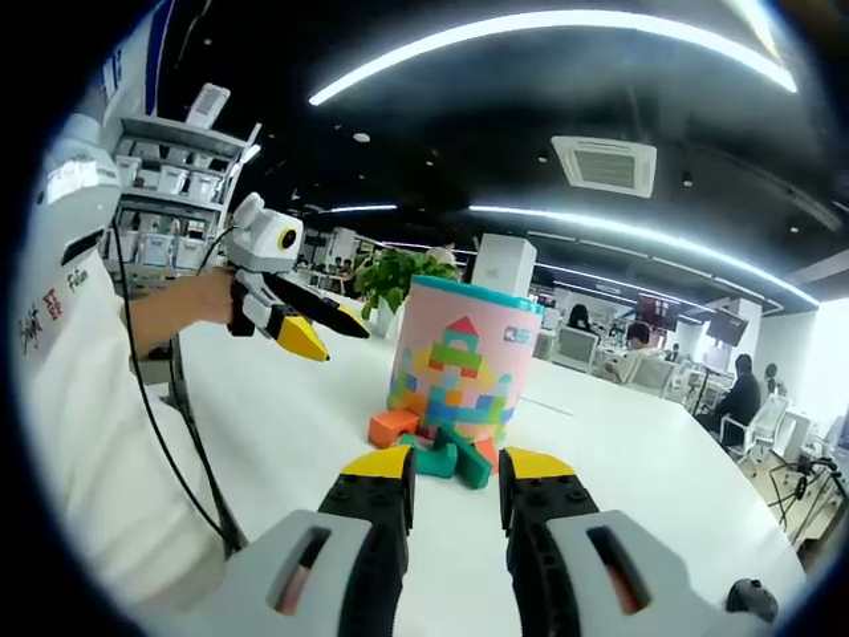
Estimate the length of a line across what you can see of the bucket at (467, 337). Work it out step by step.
Actual size ≈ 17.6 cm
Edge pixels: (396, 348), (524, 377)
Size in pixels = √((524 - 396)² + (377 - 348)²) = 131 px
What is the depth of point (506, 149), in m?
2.637
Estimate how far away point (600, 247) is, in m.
4.779
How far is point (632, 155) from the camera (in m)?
1.640
